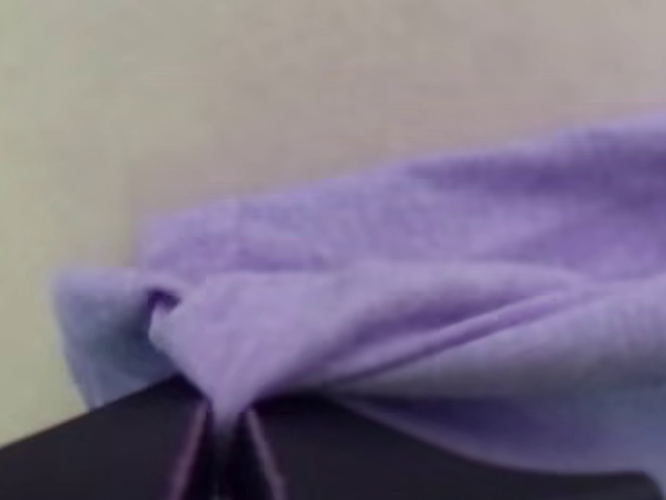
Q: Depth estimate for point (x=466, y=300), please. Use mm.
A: 116 mm.
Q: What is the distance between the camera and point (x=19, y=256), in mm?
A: 136 mm.
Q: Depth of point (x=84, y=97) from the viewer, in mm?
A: 134 mm.
